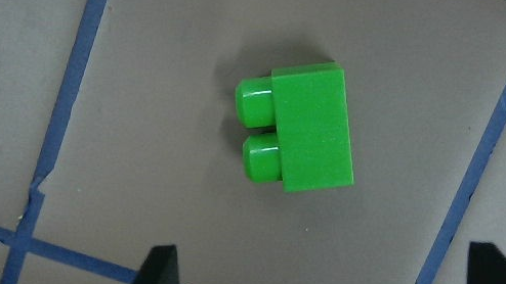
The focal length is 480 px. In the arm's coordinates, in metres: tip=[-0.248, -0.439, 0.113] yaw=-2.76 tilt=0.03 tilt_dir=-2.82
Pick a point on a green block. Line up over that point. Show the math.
Green block: pixel (301, 99)
Where the gripper would land: (303, 177)
Gap right in the picture ≈ 0.000 m
Gap up in the picture ≈ 0.041 m
Picture right, in the arm's axes = (cos(yaw), sin(yaw)) = (cos(-2.76), sin(-2.76)) = (-0.928, -0.372)
Picture up, in the arm's axes = (-sin(yaw), cos(yaw)) = (0.372, -0.928)
Move = gap right × picture right + gap up × picture up = 0.000 × (-0.928, -0.372) + 0.041 × (0.372, -0.928) = (0.015, -0.038) m
Goal = tip + move = (-0.248, -0.439) + (0.015, -0.038) = (-0.233, -0.477) m
Distance to move = √(0.015² + (-0.038)²) = 0.041 m
Lined up before moving (within 0.02 m)? 0.041 ≥ 0.02, so no
